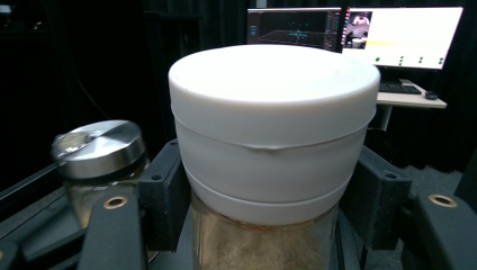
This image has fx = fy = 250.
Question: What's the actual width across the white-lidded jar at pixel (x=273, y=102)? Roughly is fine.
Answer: 5 cm.

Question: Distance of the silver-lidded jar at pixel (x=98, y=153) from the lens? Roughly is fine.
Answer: 21 cm.

